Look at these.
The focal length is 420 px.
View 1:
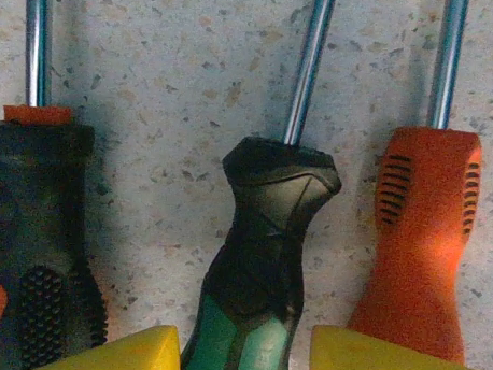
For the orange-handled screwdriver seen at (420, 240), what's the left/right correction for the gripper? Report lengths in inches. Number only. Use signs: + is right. +1.5
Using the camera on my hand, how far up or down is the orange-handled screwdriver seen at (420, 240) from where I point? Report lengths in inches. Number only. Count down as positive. -0.8
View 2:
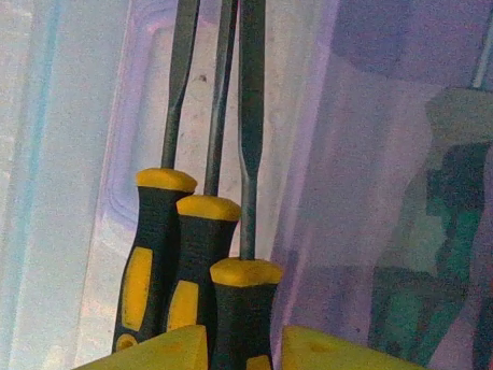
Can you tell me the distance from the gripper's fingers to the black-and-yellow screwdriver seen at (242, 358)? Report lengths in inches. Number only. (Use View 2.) 0.3
